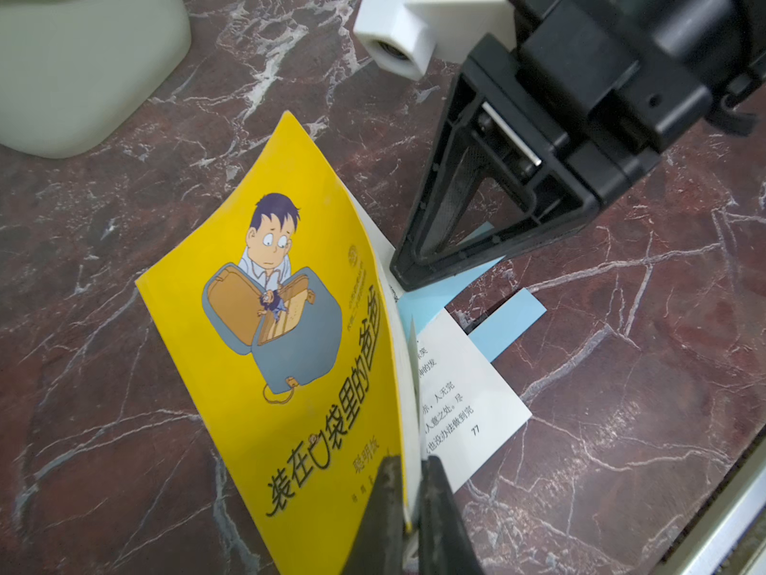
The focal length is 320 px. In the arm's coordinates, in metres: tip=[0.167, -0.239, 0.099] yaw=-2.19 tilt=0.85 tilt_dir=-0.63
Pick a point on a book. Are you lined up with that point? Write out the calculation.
Book: pixel (288, 308)
Going straight down, the gripper lands at: (408, 446)
Gap right in the picture ≈ -0.070 m
Gap up in the picture ≈ 0.071 m
Picture right, in the arm's axes = (cos(yaw), sin(yaw)) = (cos(-2.19), sin(-2.19)) = (-0.580, -0.814)
Picture up, in the arm's axes = (-sin(yaw), cos(yaw)) = (0.814, -0.580)
Move = gap right * picture right + gap up * picture up = -0.070 * (-0.580, -0.814) + 0.071 * (0.814, -0.580) = (0.098, 0.016) m
Target = tip + move = (0.167, -0.239) + (0.098, 0.016) = (0.265, -0.223) m
Distance to move = sqrt(0.098^2 + 0.016^2) = 0.099 m
Lined up (within 0.02 m)? 0.099 >= 0.02, so no
